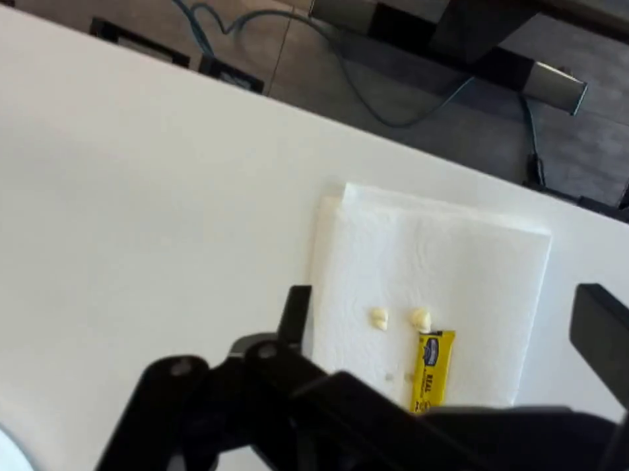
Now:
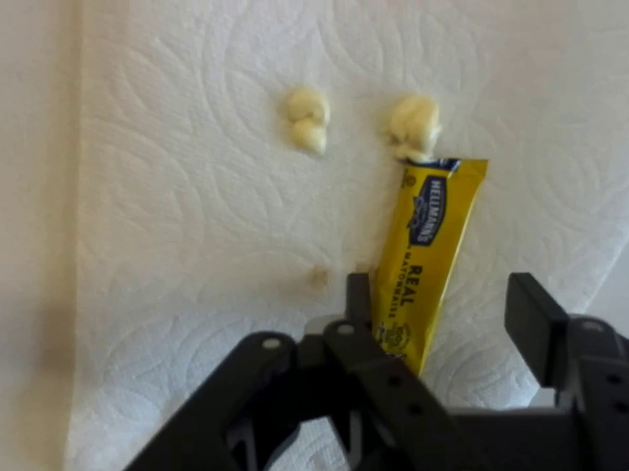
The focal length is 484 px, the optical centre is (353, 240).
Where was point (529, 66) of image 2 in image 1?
[460, 298]
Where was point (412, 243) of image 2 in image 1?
[426, 364]
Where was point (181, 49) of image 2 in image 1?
[338, 299]
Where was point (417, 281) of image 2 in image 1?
[431, 381]
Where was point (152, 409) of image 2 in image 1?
hidden
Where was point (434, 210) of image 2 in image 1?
[433, 351]
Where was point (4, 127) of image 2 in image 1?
hidden
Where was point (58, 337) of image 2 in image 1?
hidden
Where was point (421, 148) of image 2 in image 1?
[424, 328]
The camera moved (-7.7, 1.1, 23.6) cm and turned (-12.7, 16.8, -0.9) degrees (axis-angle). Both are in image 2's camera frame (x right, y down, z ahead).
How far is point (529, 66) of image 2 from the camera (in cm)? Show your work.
Match in image 1: (460, 298)
Lens distortion: small
With the camera's turn undone = (460, 298) rotated by (12.7, -16.8, 0.9) degrees = (316, 190)
Parallax in x = 316 - 529 = -213 px
Pixels from centre = 316 - 353 = -37 px
Depth = (focal length * move right - pixels from centre * move ahead) / parallax = (484 * (-7.7) - (-37) * 23.6) / (-213) = (-3726.8 - (-873.2)) / (-213) = -2853.6 / (-213) = 13.4 cm
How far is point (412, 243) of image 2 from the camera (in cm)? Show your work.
Match in image 1: (426, 364)
Lens distortion: small
With the camera's turn undone = (426, 364) rotated by (12.7, -16.8, 0.9) degrees = (281, 253)
Parallax in x = 281 - 412 = -131 px
Pixels from centre = 281 - 353 = -72 px
Depth = (focal length * move right - pixels from centre * move ahead) / parallax = (484 * (-7.7) - (-72) * 23.6) / (-131) = (-3726.8 - (-1699.2)) / (-131) = -2027.6 / (-131) = 15.5 cm
